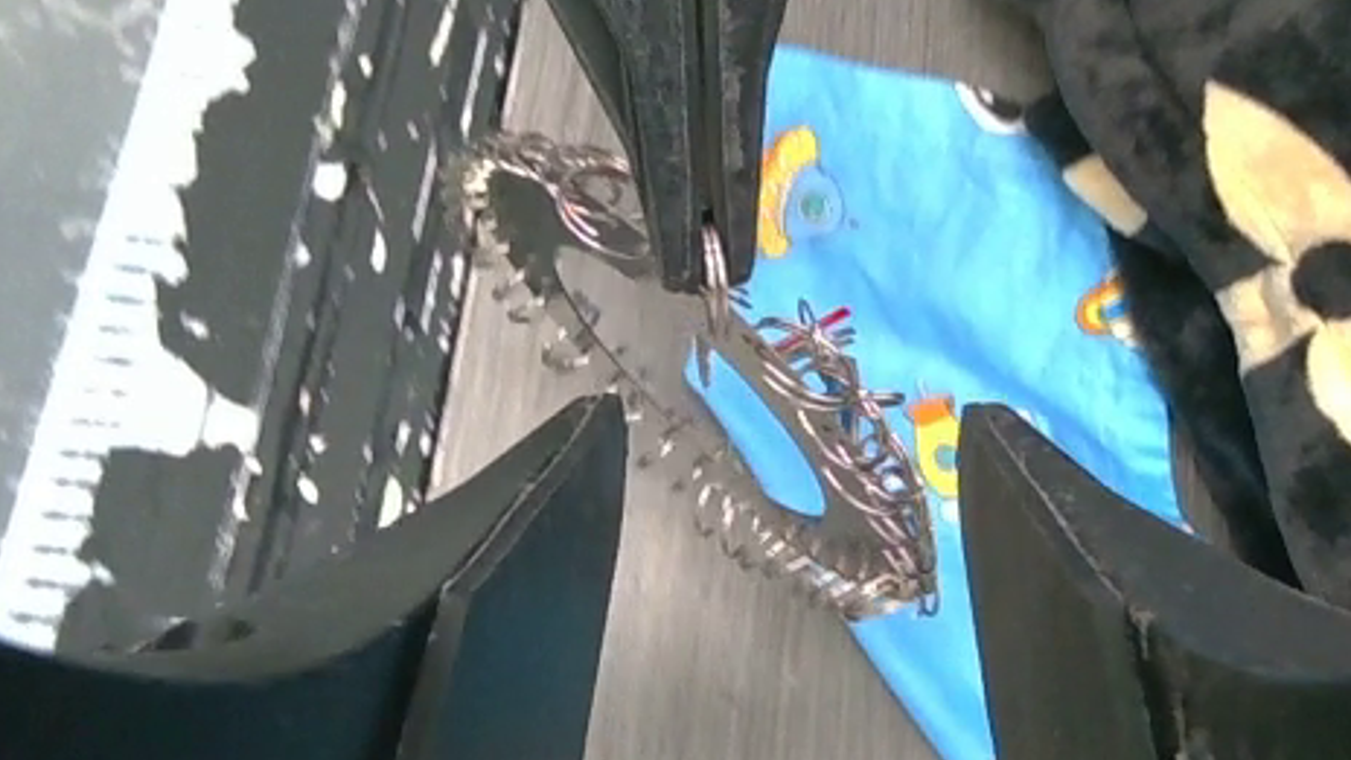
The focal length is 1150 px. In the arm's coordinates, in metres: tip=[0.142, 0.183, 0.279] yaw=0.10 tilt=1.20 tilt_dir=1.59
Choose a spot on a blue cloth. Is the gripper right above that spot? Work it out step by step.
Blue cloth: pixel (921, 216)
Going straight down, the gripper lands at: (651, 579)
Gap right in the image ~ 0.100 m
Gap up in the image ~ 0.140 m
Image right, in the arm's axes = (cos(yaw), sin(yaw)) = (cos(0.10), sin(0.10)) = (0.995, 0.100)
Image up, in the arm's axes = (-sin(yaw), cos(yaw)) = (-0.100, 0.995)
Move = gap right * image right + gap up * image up = 0.100 * (0.995, 0.100) + 0.140 * (-0.100, 0.995) = (0.086, 0.149) m
Target = tip + move = (0.142, 0.183) + (0.086, 0.149) = (0.228, 0.332) m
Distance to move = sqrt(0.086**2 + 0.149**2) = 0.172 m
Lined up (within 0.02 m)? 0.172 >= 0.02, so no
